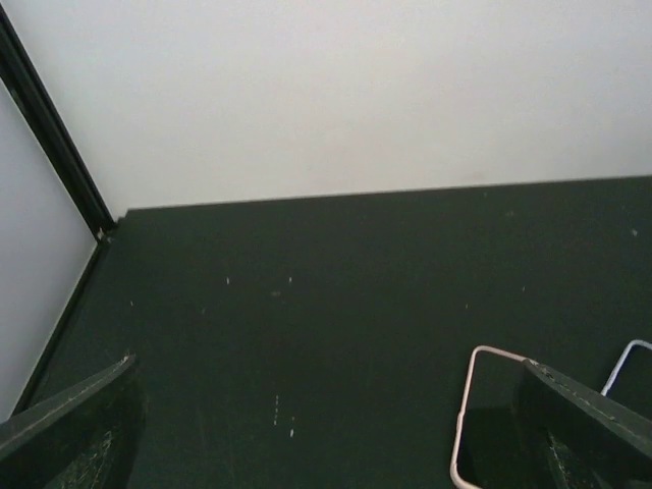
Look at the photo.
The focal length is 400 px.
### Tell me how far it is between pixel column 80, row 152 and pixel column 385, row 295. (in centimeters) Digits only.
49.5

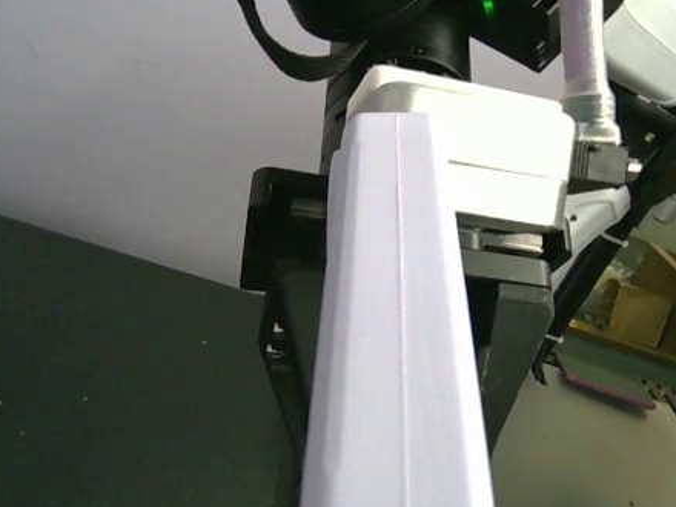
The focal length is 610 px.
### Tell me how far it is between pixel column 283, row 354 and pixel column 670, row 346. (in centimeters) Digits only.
339.7

